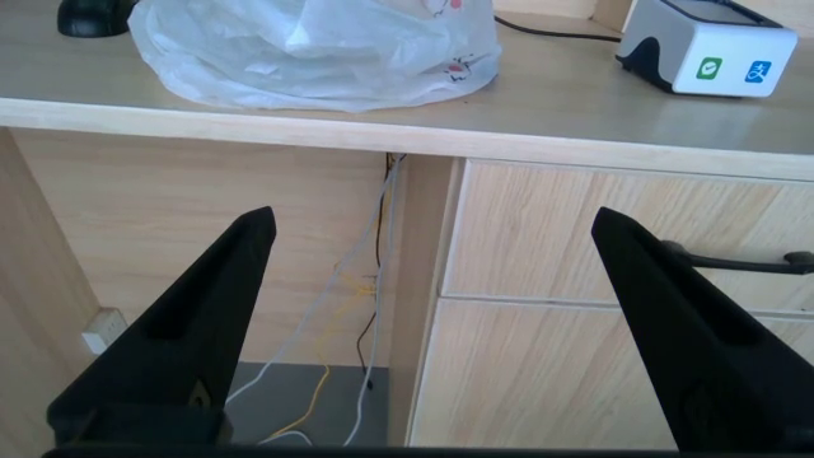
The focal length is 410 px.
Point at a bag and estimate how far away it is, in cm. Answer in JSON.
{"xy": [349, 55], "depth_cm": 24.8}
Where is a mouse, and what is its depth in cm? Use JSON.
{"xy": [89, 18], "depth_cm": 36.2}
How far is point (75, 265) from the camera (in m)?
0.96
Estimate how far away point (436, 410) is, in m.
0.48
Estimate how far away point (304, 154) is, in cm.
80.6
